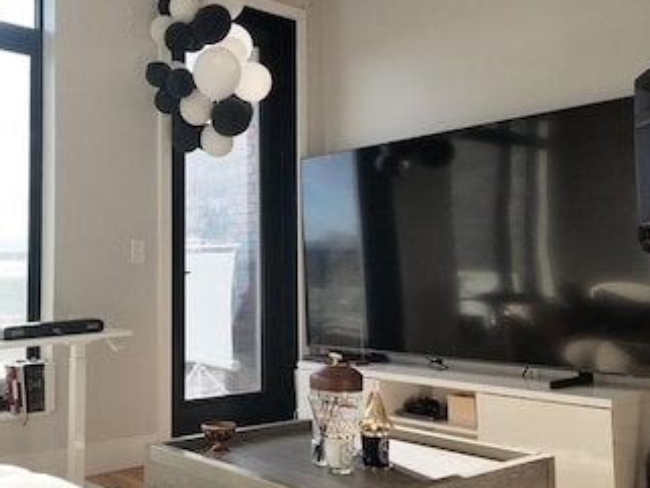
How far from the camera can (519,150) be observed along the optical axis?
3469 millimetres

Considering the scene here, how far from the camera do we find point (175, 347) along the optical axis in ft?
12.6

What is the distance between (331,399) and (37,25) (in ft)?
8.15

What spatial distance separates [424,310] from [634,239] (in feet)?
3.33

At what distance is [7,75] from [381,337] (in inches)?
87.5

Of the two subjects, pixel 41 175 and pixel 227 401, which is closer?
pixel 41 175

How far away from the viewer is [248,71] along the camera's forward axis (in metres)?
3.53

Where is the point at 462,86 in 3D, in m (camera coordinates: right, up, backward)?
(0.68, 0.79, -3.97)

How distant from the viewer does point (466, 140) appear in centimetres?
364

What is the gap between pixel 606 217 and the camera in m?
3.23

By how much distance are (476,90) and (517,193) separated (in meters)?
0.70

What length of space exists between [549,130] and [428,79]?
91 cm

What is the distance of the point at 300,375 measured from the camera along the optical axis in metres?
4.16

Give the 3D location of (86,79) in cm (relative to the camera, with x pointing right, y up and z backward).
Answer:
(-112, 77, -348)

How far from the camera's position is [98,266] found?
3.49 m

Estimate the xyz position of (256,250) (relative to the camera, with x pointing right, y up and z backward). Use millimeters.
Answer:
(-398, -34, -4366)

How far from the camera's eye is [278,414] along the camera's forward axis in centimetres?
439

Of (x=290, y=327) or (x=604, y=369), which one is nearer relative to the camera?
(x=604, y=369)

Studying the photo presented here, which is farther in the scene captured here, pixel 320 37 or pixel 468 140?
pixel 320 37

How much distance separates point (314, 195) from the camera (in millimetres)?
4257

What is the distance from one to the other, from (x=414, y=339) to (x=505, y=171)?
92 centimetres
